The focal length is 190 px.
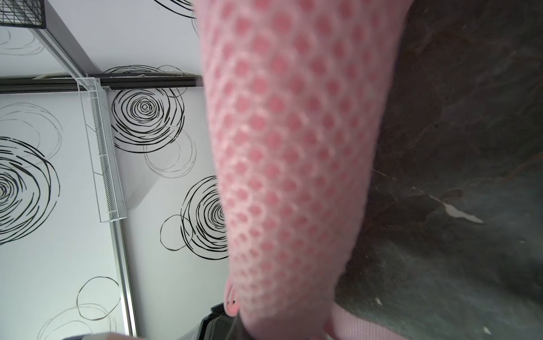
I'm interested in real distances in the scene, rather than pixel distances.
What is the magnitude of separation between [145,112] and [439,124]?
35.25 inches

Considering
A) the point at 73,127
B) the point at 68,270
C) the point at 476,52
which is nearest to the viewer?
the point at 476,52

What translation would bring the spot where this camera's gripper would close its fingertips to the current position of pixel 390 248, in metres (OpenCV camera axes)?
(0.095, 0.005, 0.047)

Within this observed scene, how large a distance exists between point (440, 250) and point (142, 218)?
2.676 ft

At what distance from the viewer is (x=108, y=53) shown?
0.646 m

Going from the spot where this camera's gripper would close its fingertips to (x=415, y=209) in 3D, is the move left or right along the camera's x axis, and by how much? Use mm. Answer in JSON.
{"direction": "right", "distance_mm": 97}

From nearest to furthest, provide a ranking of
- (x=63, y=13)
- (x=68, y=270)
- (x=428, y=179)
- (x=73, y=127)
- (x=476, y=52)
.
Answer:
(x=476, y=52), (x=428, y=179), (x=63, y=13), (x=68, y=270), (x=73, y=127)

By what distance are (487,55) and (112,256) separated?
2.965 ft

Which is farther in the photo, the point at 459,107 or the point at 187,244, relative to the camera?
the point at 187,244

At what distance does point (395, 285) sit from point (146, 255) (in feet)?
2.564

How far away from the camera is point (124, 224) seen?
675 millimetres

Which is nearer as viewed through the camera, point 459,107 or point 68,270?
point 459,107

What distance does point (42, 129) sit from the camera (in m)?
0.648

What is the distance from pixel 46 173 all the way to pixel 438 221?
0.987 metres

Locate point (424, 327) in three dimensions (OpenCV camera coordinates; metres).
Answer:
(0.108, 0.100, 0.128)

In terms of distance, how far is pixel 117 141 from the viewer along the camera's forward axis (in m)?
0.714

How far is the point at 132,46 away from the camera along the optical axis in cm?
64.2

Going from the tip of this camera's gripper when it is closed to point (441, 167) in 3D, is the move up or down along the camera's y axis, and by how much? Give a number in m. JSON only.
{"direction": "up", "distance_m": 0.051}

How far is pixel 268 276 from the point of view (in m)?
0.093

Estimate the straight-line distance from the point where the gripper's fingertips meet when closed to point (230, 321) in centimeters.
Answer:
10.2

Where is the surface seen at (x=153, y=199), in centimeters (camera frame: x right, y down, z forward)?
(-42.2, 10.9, 72.0)

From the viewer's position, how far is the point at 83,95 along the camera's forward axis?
0.670m

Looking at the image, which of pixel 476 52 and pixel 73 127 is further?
pixel 73 127

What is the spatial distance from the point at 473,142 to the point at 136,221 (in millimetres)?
847

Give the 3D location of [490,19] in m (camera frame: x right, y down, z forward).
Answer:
(0.096, -0.060, 0.081)

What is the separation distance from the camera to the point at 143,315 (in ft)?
2.138

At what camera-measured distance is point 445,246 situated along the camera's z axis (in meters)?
0.110
